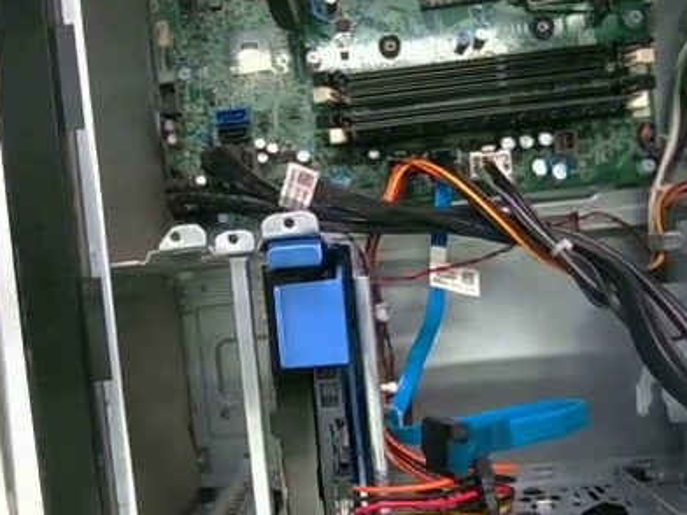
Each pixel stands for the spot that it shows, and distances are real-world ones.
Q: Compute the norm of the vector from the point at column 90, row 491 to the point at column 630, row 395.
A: Best guess: 28 centimetres.
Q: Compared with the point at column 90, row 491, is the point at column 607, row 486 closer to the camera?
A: nope
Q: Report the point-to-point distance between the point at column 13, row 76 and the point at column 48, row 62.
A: approx 1 centimetre
